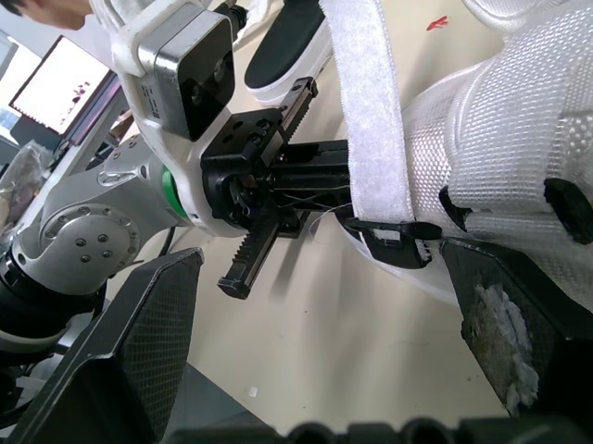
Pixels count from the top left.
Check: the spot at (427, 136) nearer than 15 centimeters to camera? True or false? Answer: true
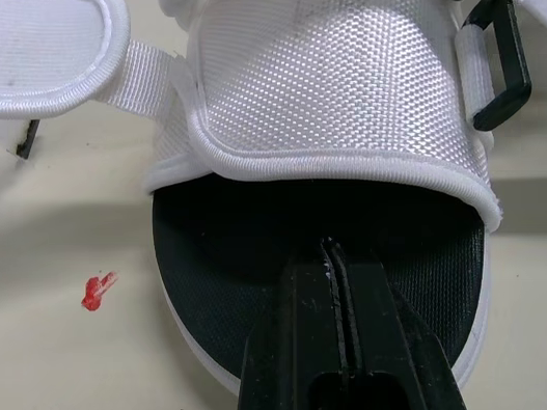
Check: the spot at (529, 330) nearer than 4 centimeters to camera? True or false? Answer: false
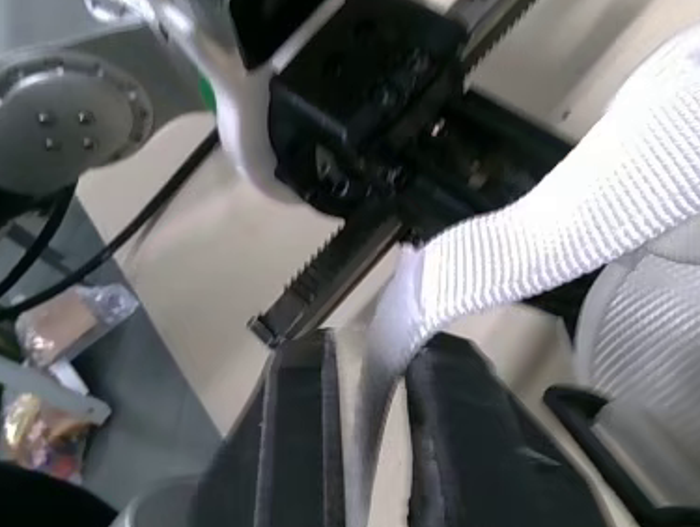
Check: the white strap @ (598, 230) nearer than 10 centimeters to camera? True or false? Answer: true
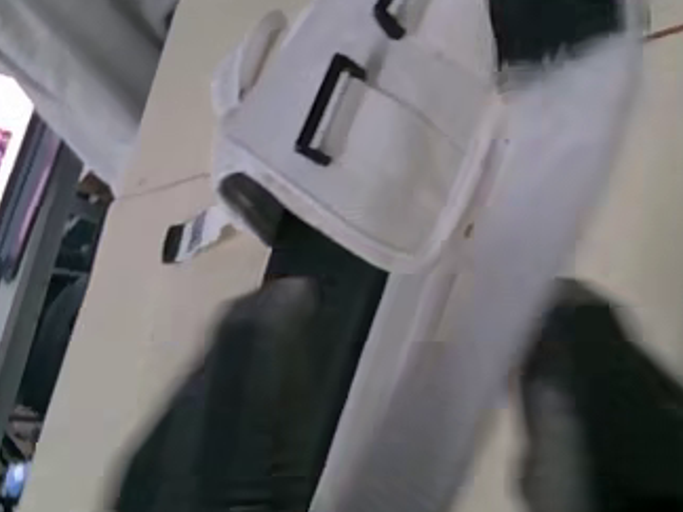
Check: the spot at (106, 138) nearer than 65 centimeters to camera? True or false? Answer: false
